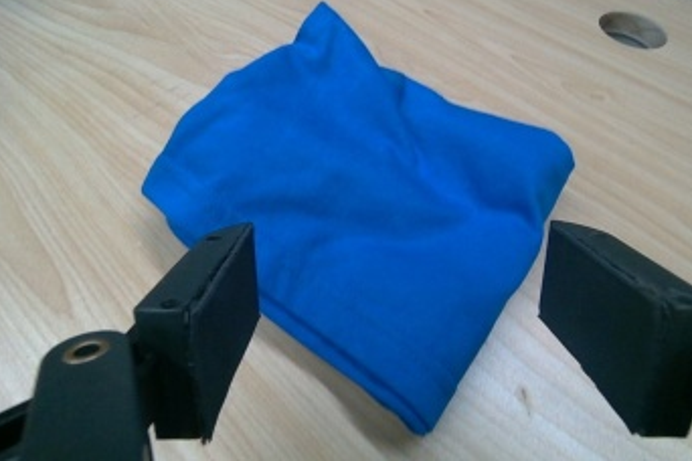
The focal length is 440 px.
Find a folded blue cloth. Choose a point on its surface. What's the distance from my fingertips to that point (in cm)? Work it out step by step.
Where the fingertips would meet: at (391, 252), depth ≈ 11.2 cm
Folded blue cloth: at (365, 219), depth ≈ 18.9 cm
Ahead = object depth - fingertip depth = 18.9 - 11.2 = 7.7 cm
Right of the fingertips ≈ -0.5 cm
Down from the fingertips ≈ -0.8 cm
Total distance = sqrt(ahead^2 + right^2 + down^2) = sqrt(7.7^2 + (-0.5)^2 + (-0.8)^2) = 7.8 cm
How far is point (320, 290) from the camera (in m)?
0.172
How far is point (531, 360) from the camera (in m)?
0.178
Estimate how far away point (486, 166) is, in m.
0.202
